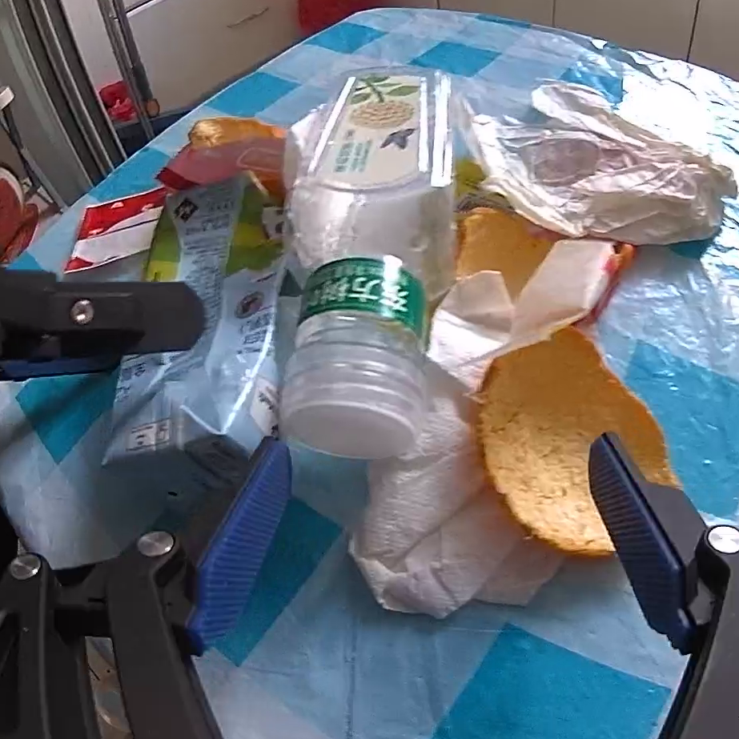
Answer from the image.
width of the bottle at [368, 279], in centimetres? 5.0 centimetres.
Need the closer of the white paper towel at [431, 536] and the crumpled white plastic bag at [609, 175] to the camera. The white paper towel.
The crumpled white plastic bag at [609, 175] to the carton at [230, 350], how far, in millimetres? 167 millimetres.
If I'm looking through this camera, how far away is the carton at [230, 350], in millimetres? 132 millimetres.
